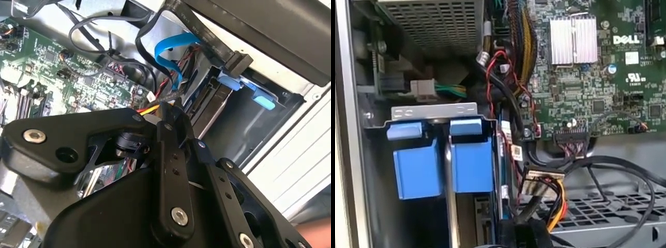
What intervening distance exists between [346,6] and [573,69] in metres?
0.213

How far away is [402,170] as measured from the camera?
162 millimetres

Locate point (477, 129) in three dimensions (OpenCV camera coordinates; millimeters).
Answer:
(-12, 3, 160)

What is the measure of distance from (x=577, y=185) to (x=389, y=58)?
22.1 centimetres

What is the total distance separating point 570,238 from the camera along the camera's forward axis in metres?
0.227

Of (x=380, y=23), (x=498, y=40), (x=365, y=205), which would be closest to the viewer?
(x=365, y=205)

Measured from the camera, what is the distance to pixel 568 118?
1.012ft

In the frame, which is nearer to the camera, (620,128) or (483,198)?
(483,198)

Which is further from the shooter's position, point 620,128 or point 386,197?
point 620,128

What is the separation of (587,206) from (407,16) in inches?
8.63

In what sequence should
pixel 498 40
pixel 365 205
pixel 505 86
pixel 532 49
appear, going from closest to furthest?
1. pixel 365 205
2. pixel 505 86
3. pixel 532 49
4. pixel 498 40

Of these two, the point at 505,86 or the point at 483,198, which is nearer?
the point at 483,198

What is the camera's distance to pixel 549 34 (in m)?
0.304

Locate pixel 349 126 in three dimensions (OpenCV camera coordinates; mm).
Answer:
(-73, 1, 152)

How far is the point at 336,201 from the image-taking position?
1.039 feet

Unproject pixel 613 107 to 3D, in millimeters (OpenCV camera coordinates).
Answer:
(112, -16, 312)

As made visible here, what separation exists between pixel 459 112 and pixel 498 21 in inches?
6.36

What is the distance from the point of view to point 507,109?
257mm

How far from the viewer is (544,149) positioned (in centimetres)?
31.4

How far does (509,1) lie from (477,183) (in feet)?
0.464

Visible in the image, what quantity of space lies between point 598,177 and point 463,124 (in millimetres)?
207

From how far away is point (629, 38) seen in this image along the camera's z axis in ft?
1.020

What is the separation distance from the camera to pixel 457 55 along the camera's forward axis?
0.932 ft
